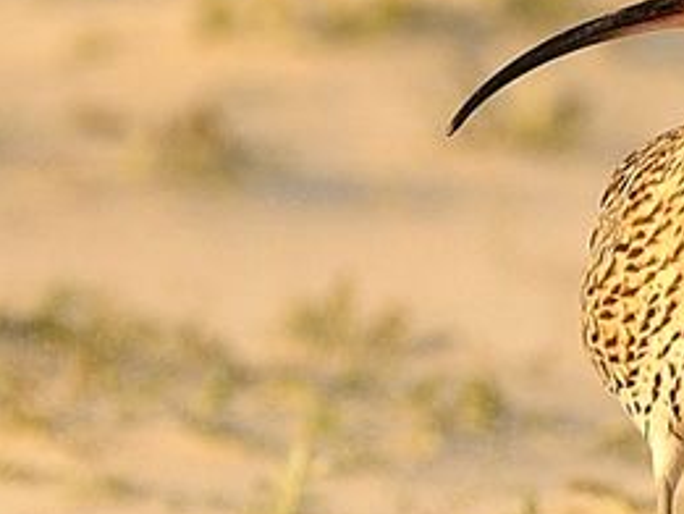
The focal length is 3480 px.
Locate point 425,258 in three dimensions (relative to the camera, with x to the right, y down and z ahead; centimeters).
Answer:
(25, 0, 1059)

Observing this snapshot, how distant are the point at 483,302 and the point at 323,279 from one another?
1.65 feet

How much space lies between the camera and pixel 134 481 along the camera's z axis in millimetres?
8379

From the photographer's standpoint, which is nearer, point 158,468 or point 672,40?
point 158,468

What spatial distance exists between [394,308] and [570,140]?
1.71 meters

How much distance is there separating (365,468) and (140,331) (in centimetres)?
124

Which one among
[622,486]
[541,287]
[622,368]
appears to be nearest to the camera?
[622,368]

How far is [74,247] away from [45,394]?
1533mm

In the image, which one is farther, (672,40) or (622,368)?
(672,40)

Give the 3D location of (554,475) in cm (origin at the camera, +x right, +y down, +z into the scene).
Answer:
(52, 54, 859)

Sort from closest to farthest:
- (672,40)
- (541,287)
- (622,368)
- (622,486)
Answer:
(622,368) < (622,486) < (541,287) < (672,40)

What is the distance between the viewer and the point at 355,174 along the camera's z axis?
11.2m

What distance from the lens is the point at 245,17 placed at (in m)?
12.0

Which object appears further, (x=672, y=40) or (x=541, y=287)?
(x=672, y=40)

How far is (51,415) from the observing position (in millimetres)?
8833

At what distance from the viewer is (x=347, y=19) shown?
1198 cm

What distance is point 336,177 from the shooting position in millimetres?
11196

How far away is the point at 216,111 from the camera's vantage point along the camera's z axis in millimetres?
11143

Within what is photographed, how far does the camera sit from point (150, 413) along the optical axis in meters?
8.90

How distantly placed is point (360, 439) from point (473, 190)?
245 centimetres

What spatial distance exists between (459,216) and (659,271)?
4.95 metres

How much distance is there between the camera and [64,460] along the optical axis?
850cm

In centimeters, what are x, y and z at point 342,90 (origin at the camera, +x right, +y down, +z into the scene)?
(0, -56, 1175)
